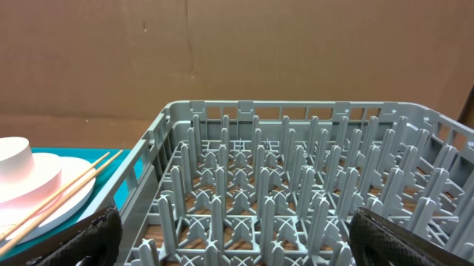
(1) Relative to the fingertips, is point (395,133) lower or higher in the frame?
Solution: higher
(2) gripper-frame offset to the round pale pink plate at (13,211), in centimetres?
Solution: left by 26.8 centimetres, down by 13.6 centimetres, forward by 14.8 centimetres
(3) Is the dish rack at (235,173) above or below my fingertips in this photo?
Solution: above
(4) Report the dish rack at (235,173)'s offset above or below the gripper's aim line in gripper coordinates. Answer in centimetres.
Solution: down by 14.5 centimetres
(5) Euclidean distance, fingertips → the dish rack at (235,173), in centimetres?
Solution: 28.5 centimetres
